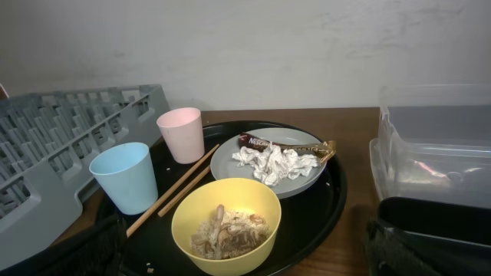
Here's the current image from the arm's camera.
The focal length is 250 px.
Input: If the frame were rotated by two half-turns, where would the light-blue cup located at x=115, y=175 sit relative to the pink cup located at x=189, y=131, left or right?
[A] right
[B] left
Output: B
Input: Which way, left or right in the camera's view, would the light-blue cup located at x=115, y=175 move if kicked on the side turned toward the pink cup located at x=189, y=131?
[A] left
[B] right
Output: A
